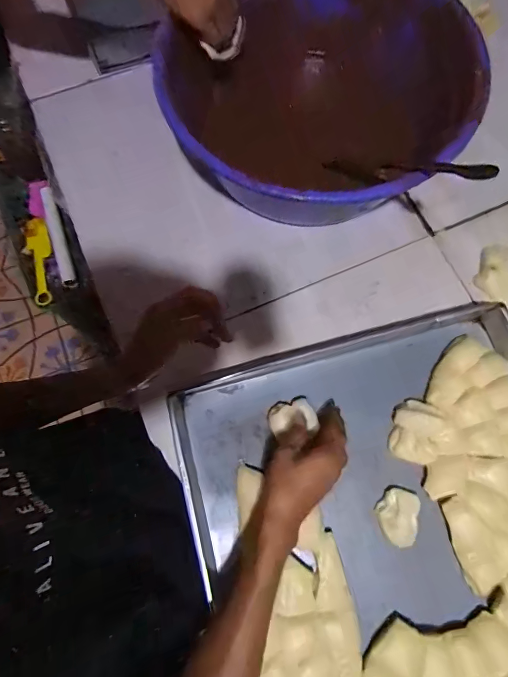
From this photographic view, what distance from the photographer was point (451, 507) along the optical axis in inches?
18.79

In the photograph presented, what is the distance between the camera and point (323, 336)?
0.555m

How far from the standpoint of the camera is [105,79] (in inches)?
27.85

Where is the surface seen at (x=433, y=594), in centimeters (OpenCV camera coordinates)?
(21.3, 30.3, 46.0)

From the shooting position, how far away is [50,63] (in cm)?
69.6

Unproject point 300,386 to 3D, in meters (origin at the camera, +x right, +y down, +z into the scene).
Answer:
(0.063, 0.066, 0.532)

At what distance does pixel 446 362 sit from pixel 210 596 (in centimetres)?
41.1

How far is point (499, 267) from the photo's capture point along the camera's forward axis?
22.04 inches

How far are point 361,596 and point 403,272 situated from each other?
0.439 meters

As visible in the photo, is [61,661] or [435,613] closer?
[61,661]

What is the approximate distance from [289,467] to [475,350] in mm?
304

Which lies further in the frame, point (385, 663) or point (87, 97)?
point (87, 97)

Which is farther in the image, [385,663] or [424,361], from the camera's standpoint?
[424,361]

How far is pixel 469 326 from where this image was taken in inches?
21.11

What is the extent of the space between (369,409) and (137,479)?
0.314m

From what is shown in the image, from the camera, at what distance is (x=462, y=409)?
19.87 inches

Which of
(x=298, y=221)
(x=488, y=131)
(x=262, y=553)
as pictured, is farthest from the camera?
(x=488, y=131)

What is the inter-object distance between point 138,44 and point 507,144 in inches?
26.15

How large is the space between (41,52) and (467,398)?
0.891m

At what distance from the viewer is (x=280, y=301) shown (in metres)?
0.573

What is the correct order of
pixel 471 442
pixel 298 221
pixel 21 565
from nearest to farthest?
pixel 21 565 < pixel 471 442 < pixel 298 221

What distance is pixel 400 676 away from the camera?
1.370ft

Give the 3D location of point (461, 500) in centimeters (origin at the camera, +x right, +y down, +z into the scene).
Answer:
(25.5, 19.9, 47.6)
